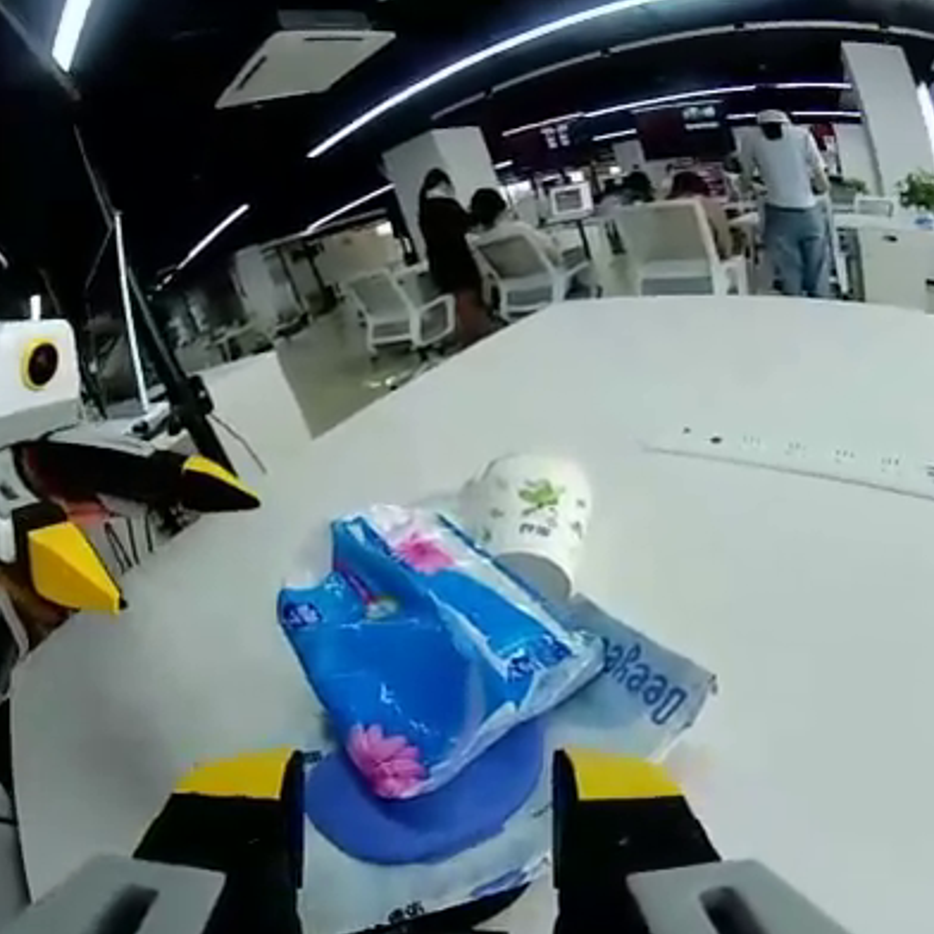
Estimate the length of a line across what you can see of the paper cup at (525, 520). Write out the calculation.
Real size: about 7.5 cm
Edges: (463, 504), (585, 537)
Size in pixels = sqrt((585 - 463)^2 + (537 - 504)^2) = 126 px
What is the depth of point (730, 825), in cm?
14.0
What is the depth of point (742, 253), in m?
1.918
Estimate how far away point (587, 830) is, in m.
0.068
